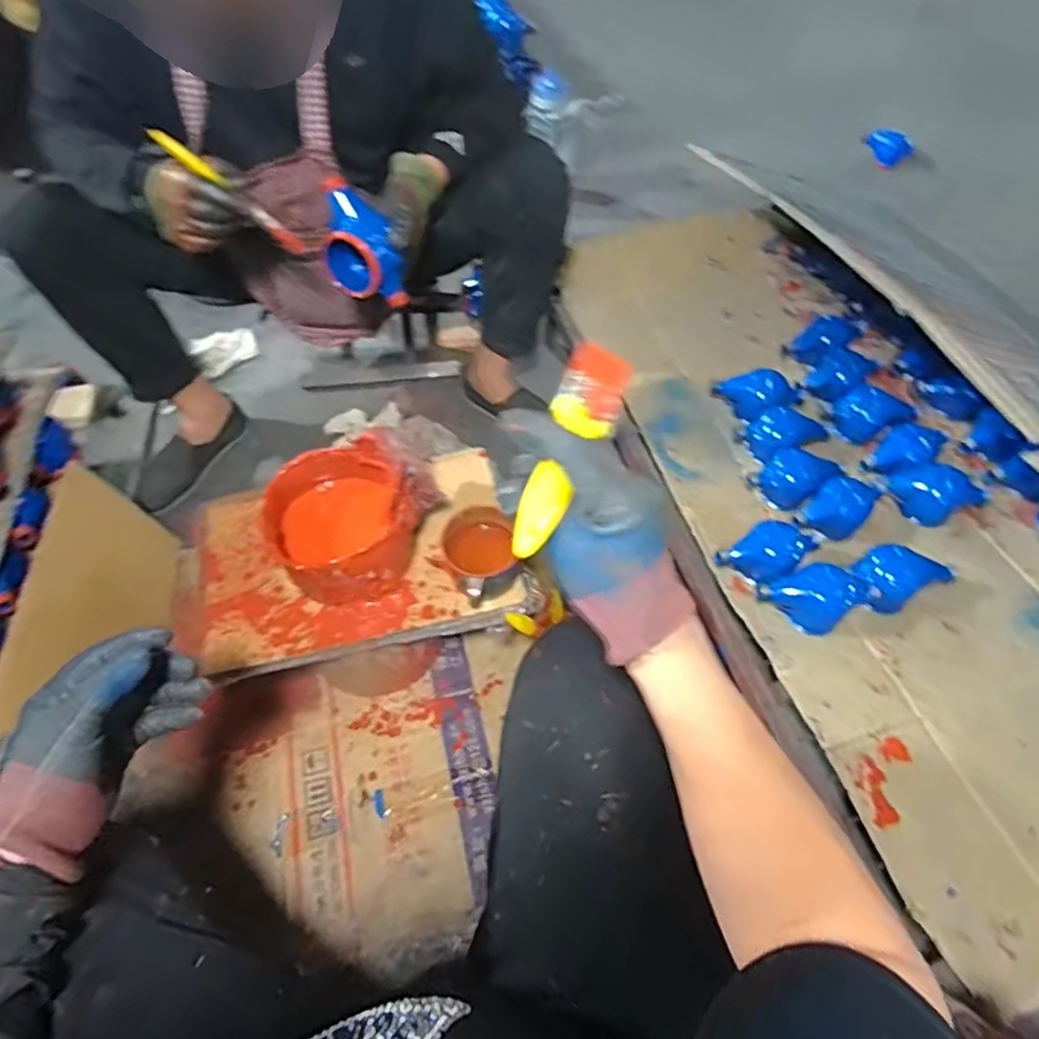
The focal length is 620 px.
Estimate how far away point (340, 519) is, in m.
0.702
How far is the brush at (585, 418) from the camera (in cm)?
36.2
